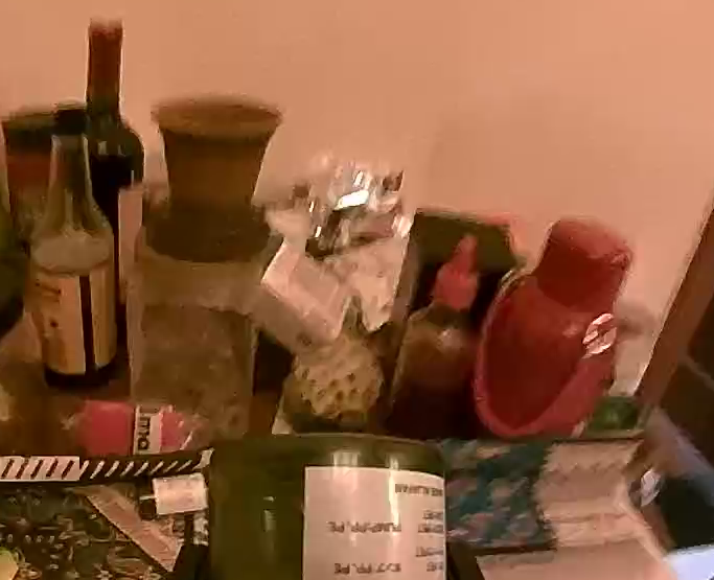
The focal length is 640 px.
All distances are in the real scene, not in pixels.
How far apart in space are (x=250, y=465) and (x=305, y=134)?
0.580 m

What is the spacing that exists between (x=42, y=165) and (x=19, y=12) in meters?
0.177

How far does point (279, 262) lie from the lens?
538mm

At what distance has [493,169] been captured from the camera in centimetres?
70.2

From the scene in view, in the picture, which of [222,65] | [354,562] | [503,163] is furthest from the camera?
[503,163]

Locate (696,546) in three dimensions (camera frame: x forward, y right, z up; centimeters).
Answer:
(134.6, 86.4, -60.2)

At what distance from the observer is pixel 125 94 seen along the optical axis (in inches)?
22.52

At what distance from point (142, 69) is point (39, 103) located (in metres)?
0.107

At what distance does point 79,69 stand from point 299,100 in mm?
217

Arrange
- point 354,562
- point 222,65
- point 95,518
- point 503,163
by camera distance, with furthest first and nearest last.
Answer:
point 503,163, point 222,65, point 95,518, point 354,562

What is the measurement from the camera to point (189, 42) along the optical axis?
56.3cm

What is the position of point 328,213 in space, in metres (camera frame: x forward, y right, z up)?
(0.647, -0.028, 0.078)

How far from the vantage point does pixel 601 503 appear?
1.520 feet

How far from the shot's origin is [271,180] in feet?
2.136

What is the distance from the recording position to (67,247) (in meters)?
0.424

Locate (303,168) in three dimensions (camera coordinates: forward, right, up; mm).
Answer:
(655, -54, 127)

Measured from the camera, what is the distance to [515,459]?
1.530ft

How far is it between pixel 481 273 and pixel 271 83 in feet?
0.968

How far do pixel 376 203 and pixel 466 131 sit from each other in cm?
12.7

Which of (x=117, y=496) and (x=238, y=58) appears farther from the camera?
(x=238, y=58)

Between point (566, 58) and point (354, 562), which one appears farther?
point (566, 58)

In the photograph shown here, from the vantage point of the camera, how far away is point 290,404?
1.508ft

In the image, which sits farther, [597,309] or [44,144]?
[44,144]
